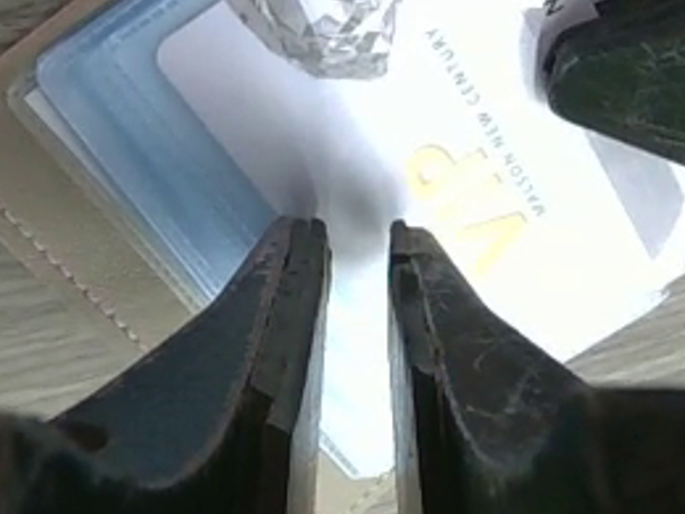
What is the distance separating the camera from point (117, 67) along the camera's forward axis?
13.1 cm

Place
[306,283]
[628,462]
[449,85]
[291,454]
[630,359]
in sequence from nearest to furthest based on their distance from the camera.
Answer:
[628,462] < [291,454] < [306,283] < [449,85] < [630,359]

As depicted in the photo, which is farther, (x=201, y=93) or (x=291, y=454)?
(x=201, y=93)

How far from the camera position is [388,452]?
7.22 inches

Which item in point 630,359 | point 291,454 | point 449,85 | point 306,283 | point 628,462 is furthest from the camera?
point 630,359

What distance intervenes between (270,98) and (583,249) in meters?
0.06

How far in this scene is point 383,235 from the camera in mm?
156

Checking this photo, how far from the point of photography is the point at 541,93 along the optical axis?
14.9 cm

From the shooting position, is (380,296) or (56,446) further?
(380,296)

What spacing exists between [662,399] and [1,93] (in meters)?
0.11

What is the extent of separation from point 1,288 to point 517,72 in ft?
0.26

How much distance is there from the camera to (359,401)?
174mm

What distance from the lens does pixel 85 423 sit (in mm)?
79

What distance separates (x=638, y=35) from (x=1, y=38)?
8.1 centimetres

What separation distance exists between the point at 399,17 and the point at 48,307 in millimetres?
65

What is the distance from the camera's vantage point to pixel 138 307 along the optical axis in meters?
0.16

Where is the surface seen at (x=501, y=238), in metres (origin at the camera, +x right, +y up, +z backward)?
(0.025, 0.003, -0.163)

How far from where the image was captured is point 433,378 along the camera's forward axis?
90 millimetres

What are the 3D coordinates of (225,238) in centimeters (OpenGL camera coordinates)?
(-1.7, 0.3, -14.8)

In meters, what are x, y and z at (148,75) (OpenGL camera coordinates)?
(-0.025, 0.024, -0.133)

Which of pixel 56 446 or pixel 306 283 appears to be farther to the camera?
pixel 306 283

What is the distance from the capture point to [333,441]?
0.581 ft

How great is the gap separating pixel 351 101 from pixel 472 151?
0.84 inches
